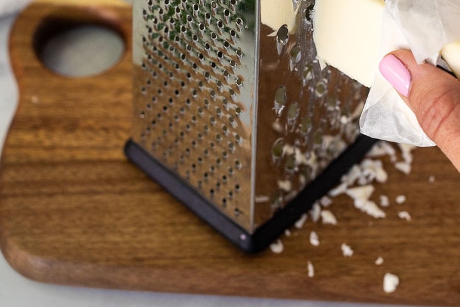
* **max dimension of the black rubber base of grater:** 0.10 meters
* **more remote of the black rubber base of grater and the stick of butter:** the black rubber base of grater
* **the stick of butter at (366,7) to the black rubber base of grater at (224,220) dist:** 0.15 meters
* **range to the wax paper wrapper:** 0.53 meters
